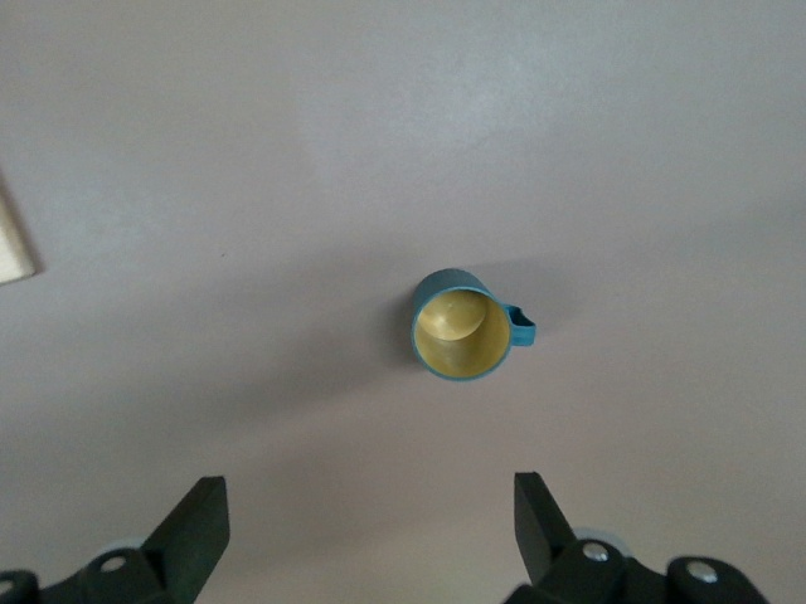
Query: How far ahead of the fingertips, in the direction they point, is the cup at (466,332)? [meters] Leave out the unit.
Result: 0.329
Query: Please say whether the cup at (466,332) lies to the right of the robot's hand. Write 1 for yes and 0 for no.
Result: 1
